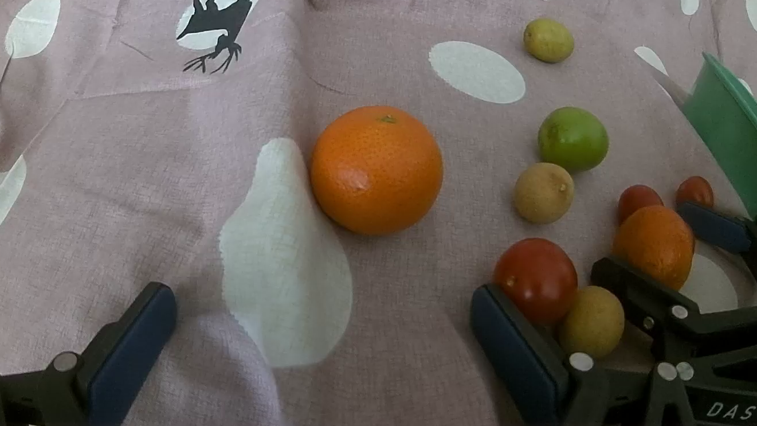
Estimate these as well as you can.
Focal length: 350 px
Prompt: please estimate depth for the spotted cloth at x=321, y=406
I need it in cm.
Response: From the viewpoint of this photo, the spotted cloth at x=321, y=406 is 6.9 centimeters away.

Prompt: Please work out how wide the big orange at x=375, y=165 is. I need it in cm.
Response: Width-wise, the big orange at x=375, y=165 comes in at 4.4 centimeters.

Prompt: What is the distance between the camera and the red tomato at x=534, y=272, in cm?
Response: The depth of the red tomato at x=534, y=272 is 9.3 centimeters.

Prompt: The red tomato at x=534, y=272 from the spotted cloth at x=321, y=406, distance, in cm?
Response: Measured in 3D, the distance from the red tomato at x=534, y=272 to the spotted cloth at x=321, y=406 is 7.3 centimeters.

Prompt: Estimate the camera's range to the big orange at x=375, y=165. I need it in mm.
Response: Seen from the camera, the big orange at x=375, y=165 lies at a depth of 104 millimeters.

